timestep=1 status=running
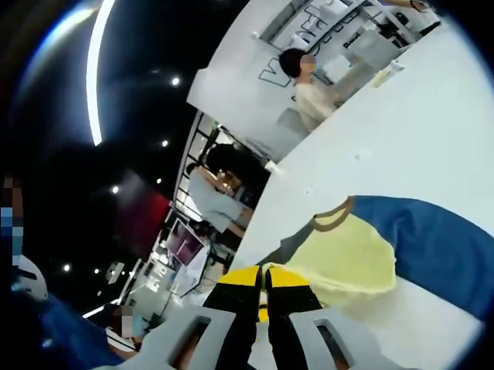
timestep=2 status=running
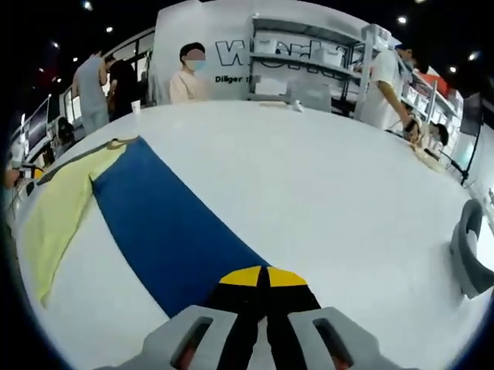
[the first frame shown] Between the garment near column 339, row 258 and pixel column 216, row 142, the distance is 4.15 m.
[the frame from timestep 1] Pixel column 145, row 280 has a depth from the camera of 4.19 m.
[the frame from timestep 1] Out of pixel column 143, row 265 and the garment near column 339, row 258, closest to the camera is the garment near column 339, row 258.
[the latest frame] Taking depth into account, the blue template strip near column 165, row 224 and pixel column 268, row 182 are 0.14 m apart.
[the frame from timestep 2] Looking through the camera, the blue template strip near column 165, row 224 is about 0.15 m away.
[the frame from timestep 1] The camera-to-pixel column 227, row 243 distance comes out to 3.01 m.
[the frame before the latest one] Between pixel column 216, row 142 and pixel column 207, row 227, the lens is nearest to pixel column 207, row 227.
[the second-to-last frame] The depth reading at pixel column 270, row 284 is 0.08 m.
